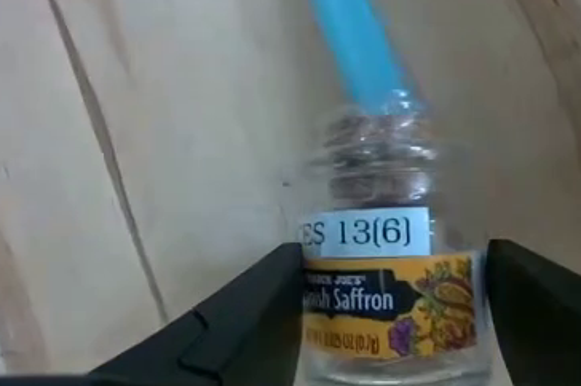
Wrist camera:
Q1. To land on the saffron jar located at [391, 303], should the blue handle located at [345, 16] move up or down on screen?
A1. Down.

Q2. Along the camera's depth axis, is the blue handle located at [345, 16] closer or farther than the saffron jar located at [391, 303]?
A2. Farther.

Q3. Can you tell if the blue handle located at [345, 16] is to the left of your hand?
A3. Yes.

